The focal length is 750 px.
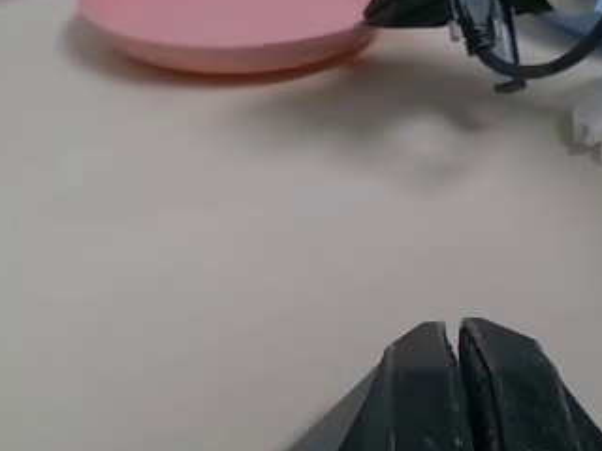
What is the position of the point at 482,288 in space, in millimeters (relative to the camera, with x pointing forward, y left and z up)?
(255, -63, -22)

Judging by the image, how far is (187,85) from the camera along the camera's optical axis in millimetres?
403

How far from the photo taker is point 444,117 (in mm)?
360

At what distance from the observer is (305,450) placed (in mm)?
204

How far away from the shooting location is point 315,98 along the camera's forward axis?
1.258 feet

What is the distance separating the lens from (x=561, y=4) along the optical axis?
31.3 centimetres

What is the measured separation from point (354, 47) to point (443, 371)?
1.177 feet

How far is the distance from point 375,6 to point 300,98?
66 millimetres

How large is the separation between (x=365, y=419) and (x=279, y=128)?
0.294 metres

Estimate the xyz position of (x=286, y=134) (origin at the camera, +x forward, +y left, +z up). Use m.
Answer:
(0.354, 0.006, 0.042)

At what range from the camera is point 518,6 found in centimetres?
31.6

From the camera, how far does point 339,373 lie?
0.227 meters

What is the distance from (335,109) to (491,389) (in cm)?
30.9

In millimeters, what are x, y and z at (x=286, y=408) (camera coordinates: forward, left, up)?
(217, 4, -54)

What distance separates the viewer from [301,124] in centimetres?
36.2

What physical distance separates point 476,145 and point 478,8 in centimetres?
7.4

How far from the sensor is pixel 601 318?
0.238m
